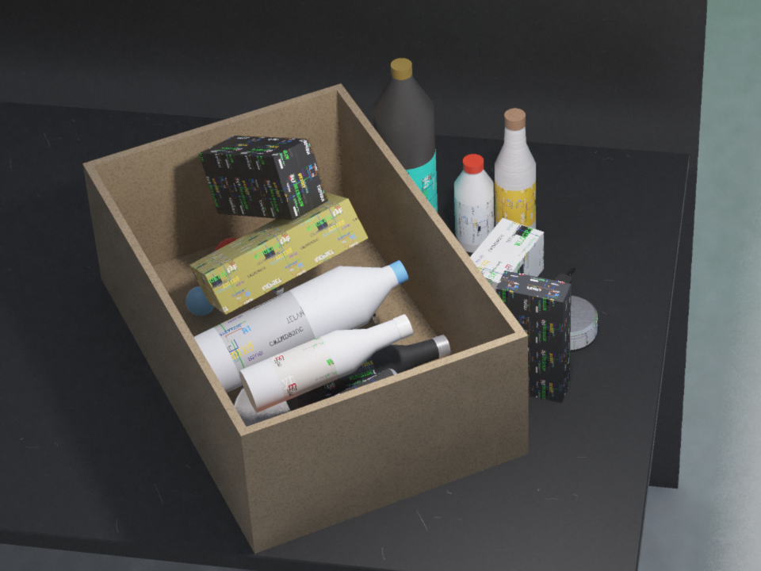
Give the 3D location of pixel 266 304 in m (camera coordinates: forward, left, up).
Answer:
(3.259, 0.154, -0.025)

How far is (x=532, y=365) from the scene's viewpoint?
3.28 metres

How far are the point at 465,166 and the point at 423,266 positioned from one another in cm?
18.2

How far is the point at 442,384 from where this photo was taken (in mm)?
3085

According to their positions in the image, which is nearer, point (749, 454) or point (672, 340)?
point (672, 340)

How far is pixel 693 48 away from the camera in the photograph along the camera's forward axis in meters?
3.67

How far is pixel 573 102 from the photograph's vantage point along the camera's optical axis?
12.392 ft

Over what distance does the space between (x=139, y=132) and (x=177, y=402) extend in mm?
649

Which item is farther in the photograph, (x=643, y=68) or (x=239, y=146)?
(x=643, y=68)

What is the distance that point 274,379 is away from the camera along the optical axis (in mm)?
3118

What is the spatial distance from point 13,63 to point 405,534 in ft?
3.99

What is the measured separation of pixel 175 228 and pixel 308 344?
466 mm

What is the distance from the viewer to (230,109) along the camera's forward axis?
3.91 m

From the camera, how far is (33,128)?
12.520ft

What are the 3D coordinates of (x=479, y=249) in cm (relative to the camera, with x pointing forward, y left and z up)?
(344.7, -14.2, 5.2)

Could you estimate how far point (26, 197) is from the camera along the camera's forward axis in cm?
369.0
